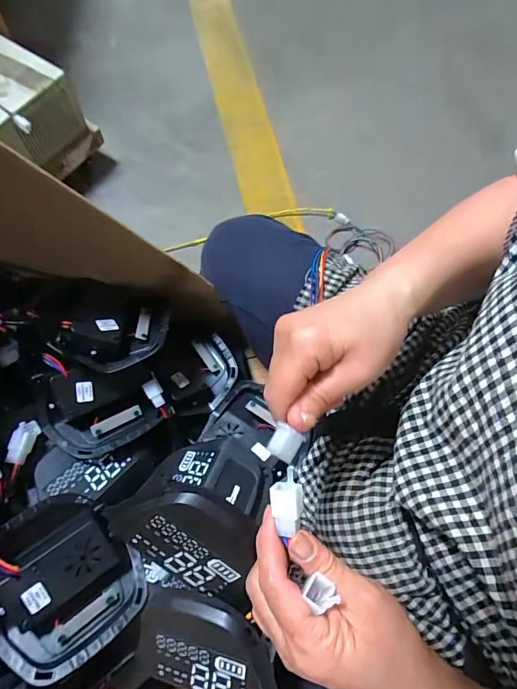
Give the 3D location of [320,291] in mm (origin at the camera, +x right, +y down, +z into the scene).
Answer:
(65, -55, 412)

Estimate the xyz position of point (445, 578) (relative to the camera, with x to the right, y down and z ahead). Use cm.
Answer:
(12.3, 15.5, 25.0)

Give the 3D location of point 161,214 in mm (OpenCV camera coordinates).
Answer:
(-257, -342, 1027)

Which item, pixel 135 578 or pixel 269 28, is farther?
pixel 269 28

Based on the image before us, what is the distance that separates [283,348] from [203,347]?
27.5 centimetres

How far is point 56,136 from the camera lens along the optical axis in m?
0.894

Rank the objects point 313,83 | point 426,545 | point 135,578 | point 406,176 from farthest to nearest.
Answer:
point 406,176, point 313,83, point 135,578, point 426,545

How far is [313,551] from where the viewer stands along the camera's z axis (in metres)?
0.235

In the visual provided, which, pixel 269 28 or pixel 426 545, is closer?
pixel 426 545

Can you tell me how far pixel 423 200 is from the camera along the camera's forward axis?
1.787 m

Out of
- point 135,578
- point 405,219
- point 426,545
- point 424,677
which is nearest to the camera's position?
point 424,677

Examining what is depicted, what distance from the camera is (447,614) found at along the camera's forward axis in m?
0.285

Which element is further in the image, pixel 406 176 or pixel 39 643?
pixel 406 176

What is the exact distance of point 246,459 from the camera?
1.306 ft

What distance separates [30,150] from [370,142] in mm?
1151

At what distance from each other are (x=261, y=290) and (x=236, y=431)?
16.7 cm

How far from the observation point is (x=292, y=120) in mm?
1183

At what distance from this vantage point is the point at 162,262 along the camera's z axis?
415 millimetres

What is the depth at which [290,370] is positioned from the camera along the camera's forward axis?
0.237 m

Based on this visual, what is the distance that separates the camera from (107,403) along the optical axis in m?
0.411

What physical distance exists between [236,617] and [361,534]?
11.1 centimetres

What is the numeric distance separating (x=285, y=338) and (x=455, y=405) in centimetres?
11.7

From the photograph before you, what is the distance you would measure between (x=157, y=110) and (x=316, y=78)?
20.83 inches
